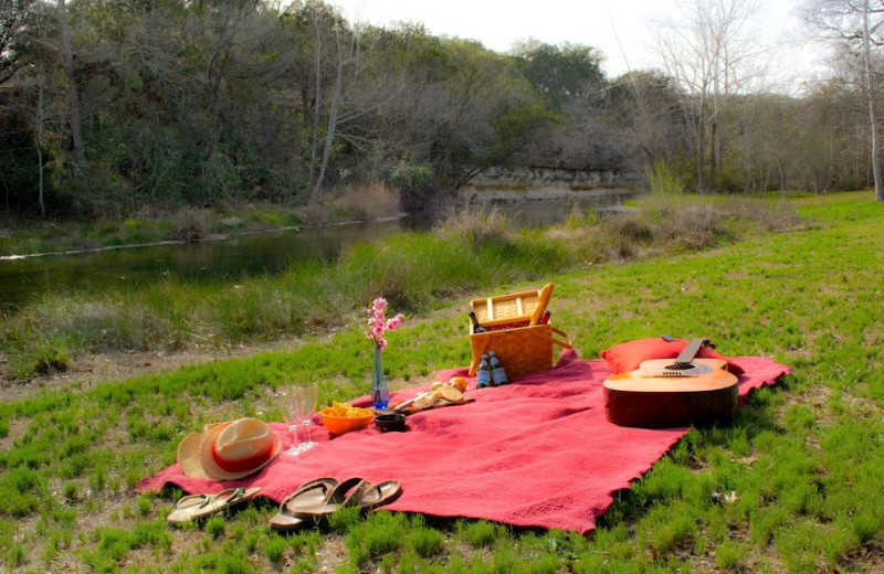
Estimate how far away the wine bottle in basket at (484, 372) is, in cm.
633.6
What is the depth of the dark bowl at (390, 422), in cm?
509.0
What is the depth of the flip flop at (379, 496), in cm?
385.4
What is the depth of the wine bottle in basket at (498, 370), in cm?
636.3
